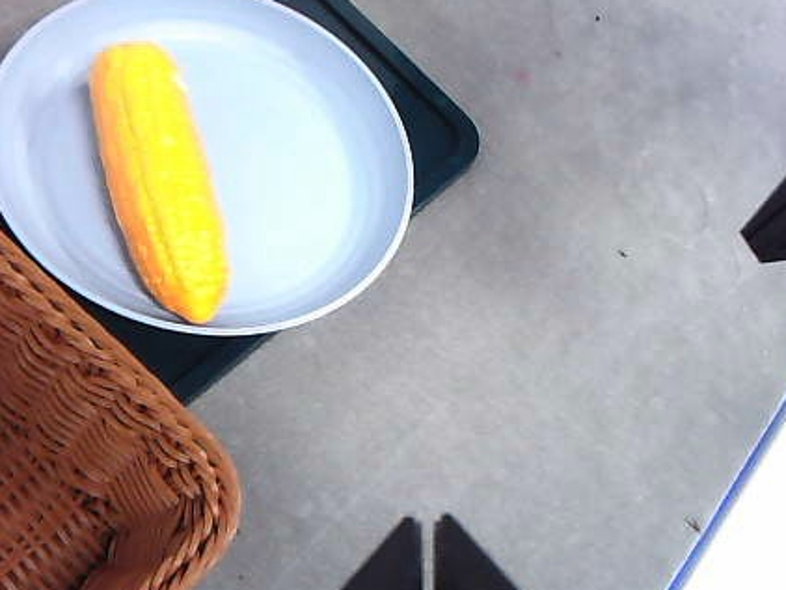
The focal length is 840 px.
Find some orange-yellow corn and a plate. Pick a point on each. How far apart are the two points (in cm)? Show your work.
Orange-yellow corn: pixel (151, 149), depth ~ 38.9 cm
Plate: pixel (300, 129), depth ~ 47.2 cm
Offset across the image ~ 6.3 cm
Depth offset = 47.2 - 38.9 = 8.3 cm
Straight-line distance = sqrt(offset across the image**2 + depth offset**2) = sqrt(6.3**2 + 8.3**2) = 10.4 cm
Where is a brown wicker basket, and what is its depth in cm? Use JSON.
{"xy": [25, 503], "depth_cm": 34.0}
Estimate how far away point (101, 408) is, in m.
0.329
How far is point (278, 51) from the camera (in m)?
0.483
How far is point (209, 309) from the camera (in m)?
0.381
